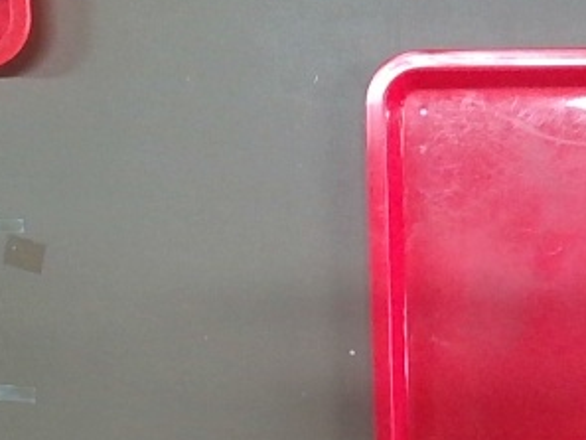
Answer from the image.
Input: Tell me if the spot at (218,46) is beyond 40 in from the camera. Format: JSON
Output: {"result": false}
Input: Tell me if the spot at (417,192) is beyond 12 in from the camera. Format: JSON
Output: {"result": true}
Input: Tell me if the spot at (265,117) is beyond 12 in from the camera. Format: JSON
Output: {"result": true}
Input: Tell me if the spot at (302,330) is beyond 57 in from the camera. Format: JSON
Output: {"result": false}
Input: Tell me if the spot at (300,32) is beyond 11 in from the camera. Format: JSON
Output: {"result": true}
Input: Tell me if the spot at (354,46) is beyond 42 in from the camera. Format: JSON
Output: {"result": false}
